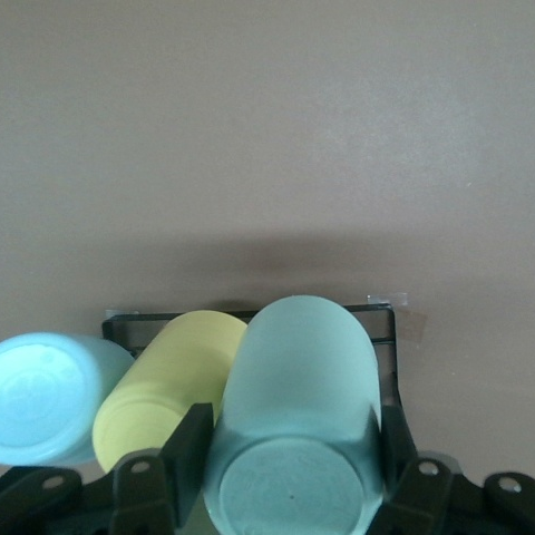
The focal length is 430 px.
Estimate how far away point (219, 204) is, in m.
0.32
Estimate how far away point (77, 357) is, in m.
0.20
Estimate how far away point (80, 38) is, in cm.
30.5
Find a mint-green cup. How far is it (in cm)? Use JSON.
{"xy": [295, 430], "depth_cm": 12.4}
